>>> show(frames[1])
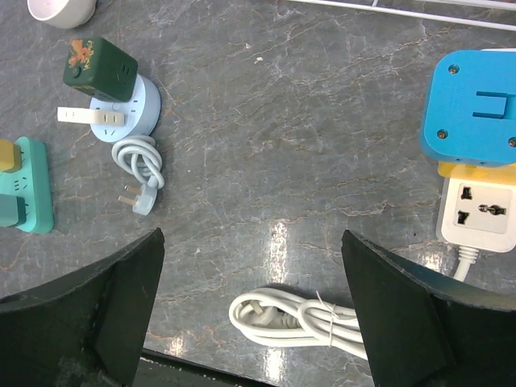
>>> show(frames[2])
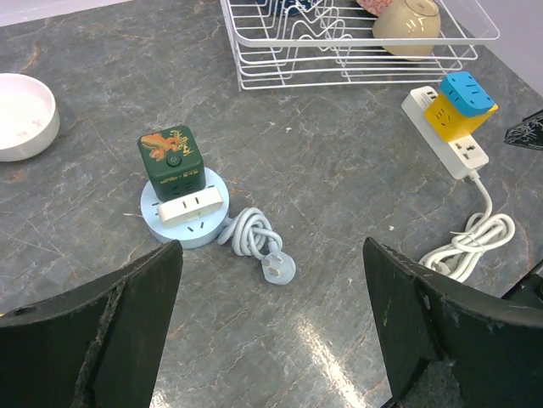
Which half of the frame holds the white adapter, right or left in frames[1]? right
